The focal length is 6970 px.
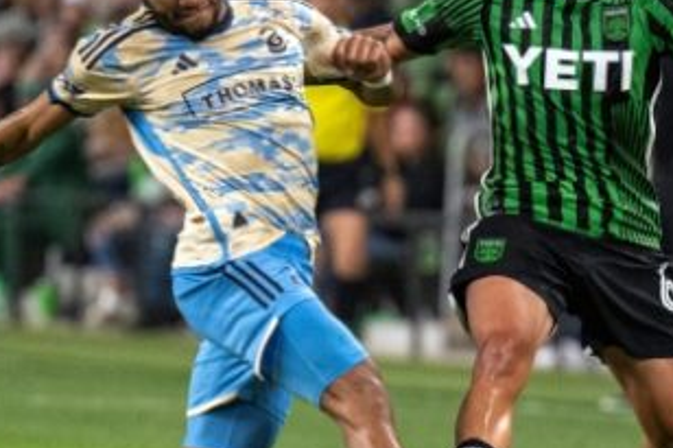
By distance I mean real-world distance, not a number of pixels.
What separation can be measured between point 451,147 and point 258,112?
104 ft

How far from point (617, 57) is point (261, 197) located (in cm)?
133

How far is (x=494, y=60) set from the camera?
19.7 meters

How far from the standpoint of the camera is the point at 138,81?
740 inches

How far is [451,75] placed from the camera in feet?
178

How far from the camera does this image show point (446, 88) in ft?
179

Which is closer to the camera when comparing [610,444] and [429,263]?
[610,444]

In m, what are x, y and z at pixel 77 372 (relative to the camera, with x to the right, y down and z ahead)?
(-1.63, 0.93, 43.82)

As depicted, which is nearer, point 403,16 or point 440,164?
point 403,16

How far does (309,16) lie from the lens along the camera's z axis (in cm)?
1931

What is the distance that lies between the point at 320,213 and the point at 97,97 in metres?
21.3

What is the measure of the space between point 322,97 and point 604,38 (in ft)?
67.4

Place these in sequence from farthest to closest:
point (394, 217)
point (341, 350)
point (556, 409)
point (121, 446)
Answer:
1. point (394, 217)
2. point (556, 409)
3. point (121, 446)
4. point (341, 350)

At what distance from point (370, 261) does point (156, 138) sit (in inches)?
1248

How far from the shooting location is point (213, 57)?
741 inches

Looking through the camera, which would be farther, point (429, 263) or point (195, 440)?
point (429, 263)

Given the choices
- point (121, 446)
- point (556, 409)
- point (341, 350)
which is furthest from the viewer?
point (556, 409)

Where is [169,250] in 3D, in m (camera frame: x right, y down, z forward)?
(-1.29, 0.20, 53.91)

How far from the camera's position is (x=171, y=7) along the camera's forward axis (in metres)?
18.7

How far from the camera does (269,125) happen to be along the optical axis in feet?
61.5

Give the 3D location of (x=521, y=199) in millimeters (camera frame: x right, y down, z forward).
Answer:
(517, -67, 19526)

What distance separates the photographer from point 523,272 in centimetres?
1927

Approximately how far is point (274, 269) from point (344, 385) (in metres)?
0.48
